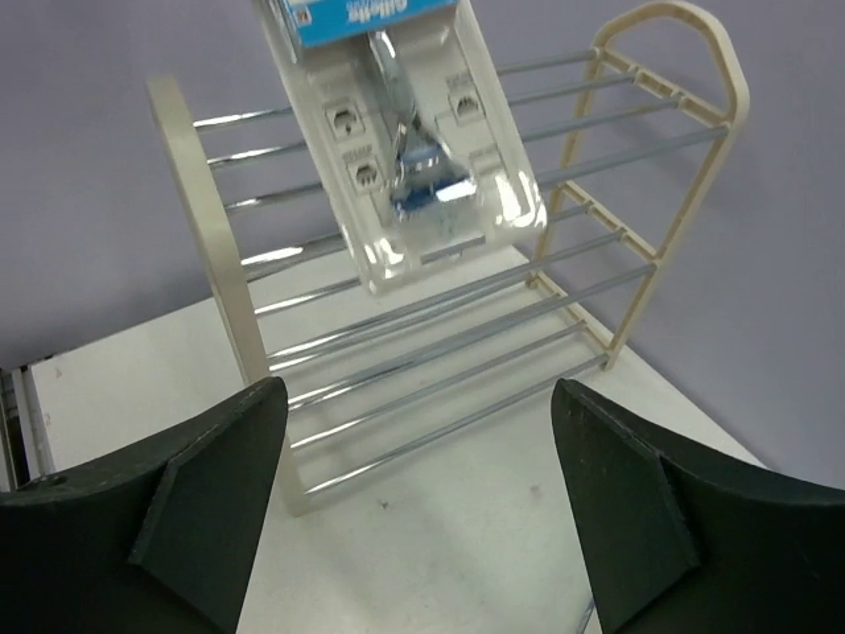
Prompt: Checking: how far is the Gillette blister pack at (391,79) from my camera right now? In cm, please. Leave out the unit.
Response: 24.2

Prompt: Lateral offset, tool tip to the Gillette blister pack at (391,79)? In cm, please.
Response: left by 1.0

